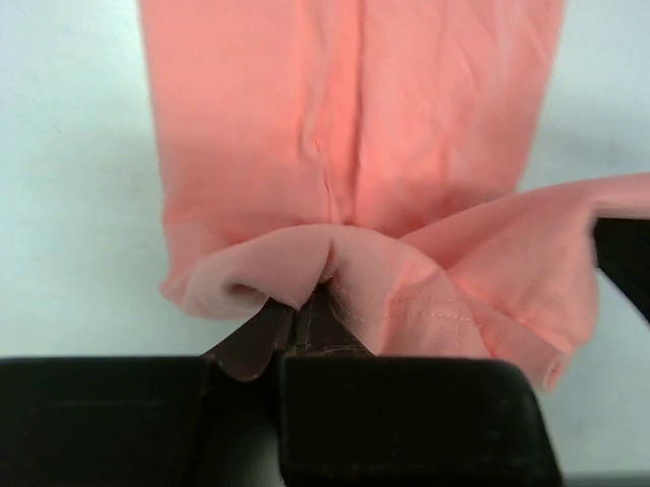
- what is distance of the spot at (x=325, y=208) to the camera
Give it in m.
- 0.230m
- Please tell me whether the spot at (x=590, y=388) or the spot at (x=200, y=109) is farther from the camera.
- The spot at (x=590, y=388)
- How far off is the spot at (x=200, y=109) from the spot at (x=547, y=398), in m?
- 0.350m
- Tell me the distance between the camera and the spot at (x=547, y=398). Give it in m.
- 0.335m
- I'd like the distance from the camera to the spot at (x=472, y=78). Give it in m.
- 0.231m
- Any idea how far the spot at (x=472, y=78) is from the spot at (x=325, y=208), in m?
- 0.115m
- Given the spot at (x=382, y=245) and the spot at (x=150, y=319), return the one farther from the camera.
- The spot at (x=150, y=319)
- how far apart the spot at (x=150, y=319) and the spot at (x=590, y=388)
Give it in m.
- 0.359m
